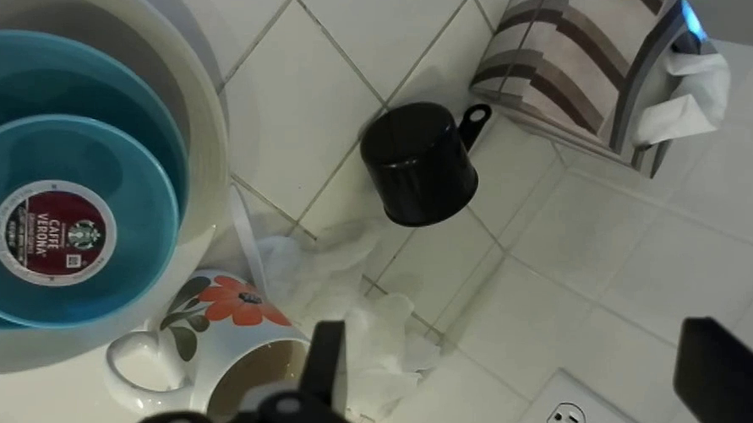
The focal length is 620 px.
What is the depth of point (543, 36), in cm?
47.2
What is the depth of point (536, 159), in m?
0.620
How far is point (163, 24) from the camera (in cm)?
34.3
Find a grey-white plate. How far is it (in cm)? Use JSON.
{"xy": [211, 156], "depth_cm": 39.6}
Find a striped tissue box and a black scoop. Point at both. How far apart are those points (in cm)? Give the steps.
Striped tissue box: at (570, 55), depth ≈ 45.4 cm
Black scoop: at (418, 165), depth ≈ 43.0 cm
Gap across the image ≈ 14.1 cm
Depth gap = 45.4 - 43.0 = 2.4 cm
Total distance = √(gap across the image² + depth gap²) = √(14.1² + 2.4²) = 14.3 cm
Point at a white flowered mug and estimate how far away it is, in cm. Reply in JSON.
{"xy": [224, 312], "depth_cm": 38.3}
